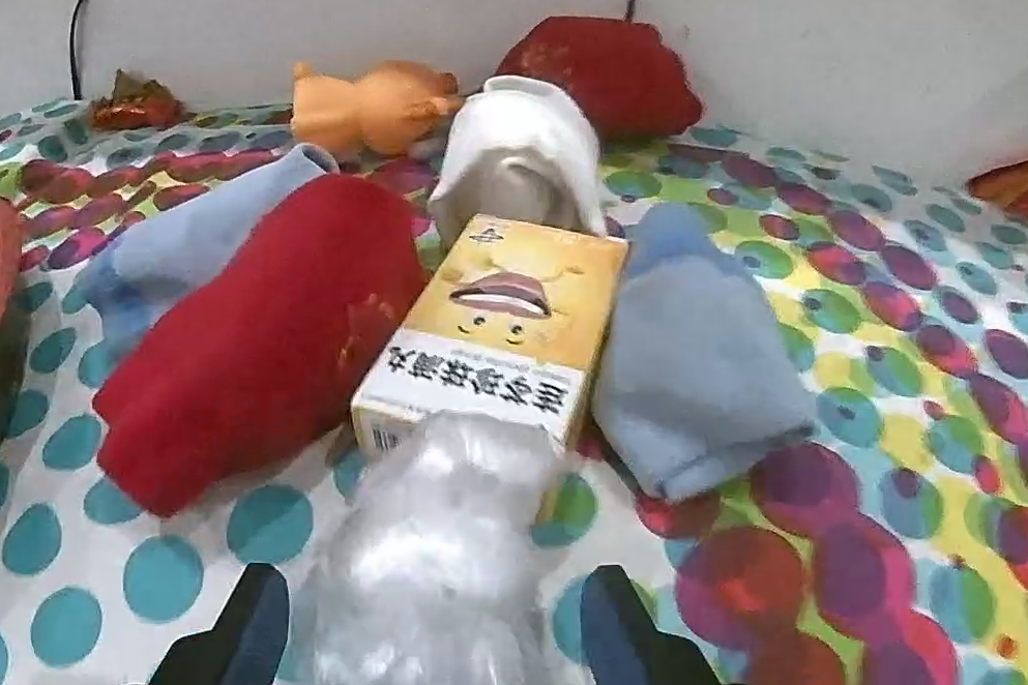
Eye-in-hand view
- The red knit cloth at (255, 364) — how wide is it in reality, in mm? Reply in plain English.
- Just about 49 mm.
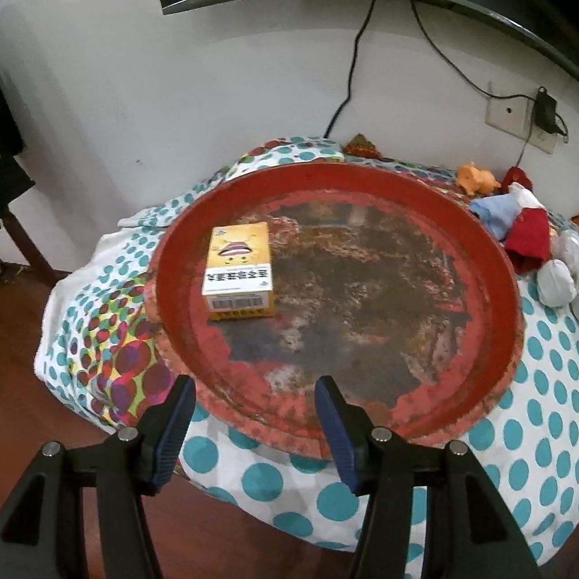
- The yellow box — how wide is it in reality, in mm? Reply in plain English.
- Just about 50 mm.
